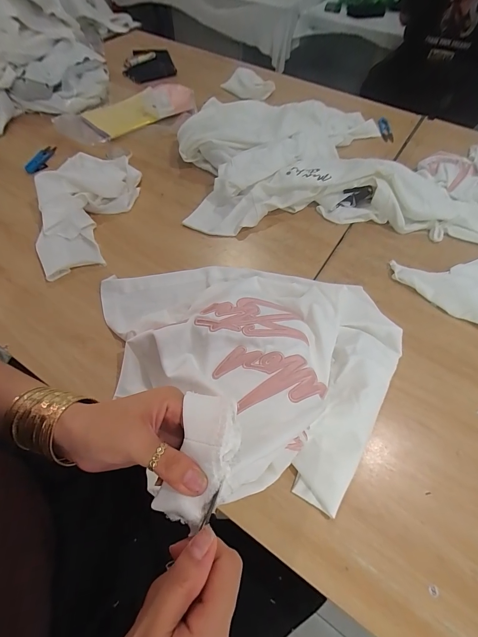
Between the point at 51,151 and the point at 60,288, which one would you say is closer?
the point at 60,288

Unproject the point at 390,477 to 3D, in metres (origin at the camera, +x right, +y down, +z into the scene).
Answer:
(0.198, 0.208, 0.376)

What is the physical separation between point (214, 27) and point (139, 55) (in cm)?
114.1

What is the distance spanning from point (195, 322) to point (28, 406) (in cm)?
20.8

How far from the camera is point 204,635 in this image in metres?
0.145

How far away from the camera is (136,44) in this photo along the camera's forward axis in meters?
1.093

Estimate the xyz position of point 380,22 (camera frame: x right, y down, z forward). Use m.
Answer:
(0.656, -1.379, 1.342)

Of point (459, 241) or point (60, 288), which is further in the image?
point (459, 241)

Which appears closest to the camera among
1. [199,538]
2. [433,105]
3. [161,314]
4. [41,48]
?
[199,538]

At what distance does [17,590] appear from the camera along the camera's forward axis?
0.241 metres

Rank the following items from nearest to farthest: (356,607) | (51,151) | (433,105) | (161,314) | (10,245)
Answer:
(356,607)
(161,314)
(10,245)
(51,151)
(433,105)

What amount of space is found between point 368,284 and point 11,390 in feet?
1.814

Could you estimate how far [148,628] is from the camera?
14.6cm

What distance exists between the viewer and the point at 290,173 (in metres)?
0.619

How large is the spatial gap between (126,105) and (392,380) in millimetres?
1034

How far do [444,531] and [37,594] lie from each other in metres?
0.435

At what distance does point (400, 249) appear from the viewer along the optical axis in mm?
589

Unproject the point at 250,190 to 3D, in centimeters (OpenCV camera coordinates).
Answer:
(2.5, -27.7, 62.3)

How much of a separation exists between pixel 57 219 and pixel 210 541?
0.637 m

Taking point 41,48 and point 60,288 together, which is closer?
point 60,288

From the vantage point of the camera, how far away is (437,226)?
1.969 feet

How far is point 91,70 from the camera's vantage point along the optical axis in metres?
0.880

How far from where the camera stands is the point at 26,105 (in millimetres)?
848
